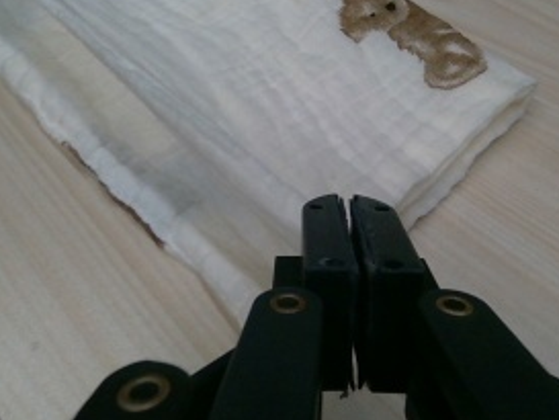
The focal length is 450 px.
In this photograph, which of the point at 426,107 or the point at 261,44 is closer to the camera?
the point at 426,107

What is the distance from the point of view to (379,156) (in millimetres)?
152

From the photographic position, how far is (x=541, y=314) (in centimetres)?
12.9

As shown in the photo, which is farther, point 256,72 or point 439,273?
point 256,72

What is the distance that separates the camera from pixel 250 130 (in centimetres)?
16.7

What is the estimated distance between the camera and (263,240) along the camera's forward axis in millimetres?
136

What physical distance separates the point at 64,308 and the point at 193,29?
0.130 m

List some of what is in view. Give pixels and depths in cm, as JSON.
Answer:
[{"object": "cloth", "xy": [205, 76], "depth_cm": 18.5}]

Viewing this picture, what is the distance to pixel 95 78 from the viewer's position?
0.627 feet

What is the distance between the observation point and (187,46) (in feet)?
0.639

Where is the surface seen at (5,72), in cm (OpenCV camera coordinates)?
(-11.7, -5.9, 19.2)

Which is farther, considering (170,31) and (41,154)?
(170,31)

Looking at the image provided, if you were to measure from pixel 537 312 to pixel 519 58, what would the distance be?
0.114 m

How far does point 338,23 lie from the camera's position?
184 mm

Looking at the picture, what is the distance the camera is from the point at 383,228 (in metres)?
0.085

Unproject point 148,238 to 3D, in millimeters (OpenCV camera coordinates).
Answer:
(-43, 9, 150)

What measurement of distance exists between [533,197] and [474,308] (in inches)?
4.10

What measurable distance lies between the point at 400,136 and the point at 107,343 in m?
0.116
